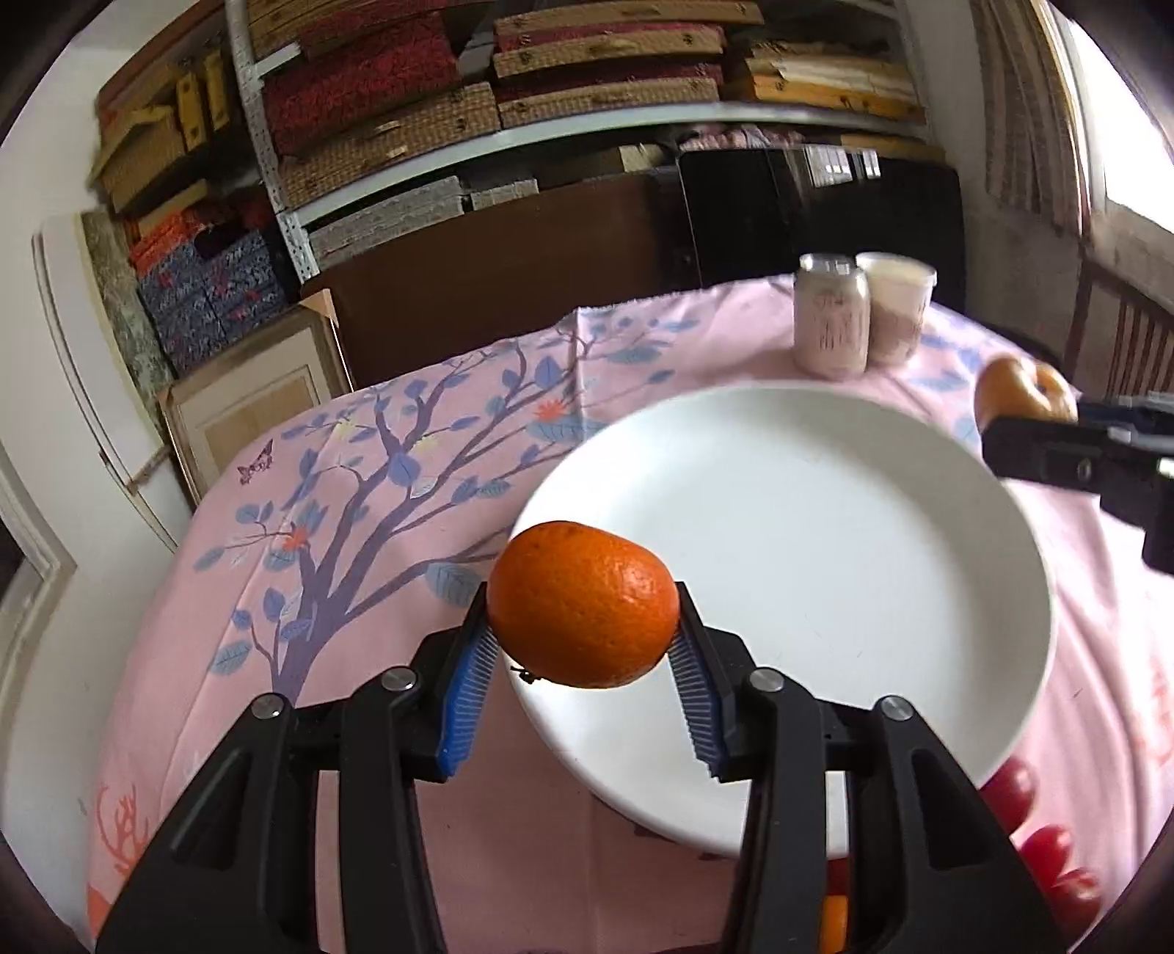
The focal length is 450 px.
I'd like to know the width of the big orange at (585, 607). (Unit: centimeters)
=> Approximately 4.2 cm.
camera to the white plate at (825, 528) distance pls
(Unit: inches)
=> Approximately 8.0 in.
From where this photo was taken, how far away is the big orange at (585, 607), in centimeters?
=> Approximately 8.8 cm.
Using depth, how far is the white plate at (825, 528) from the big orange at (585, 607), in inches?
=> Approximately 6.6 in.
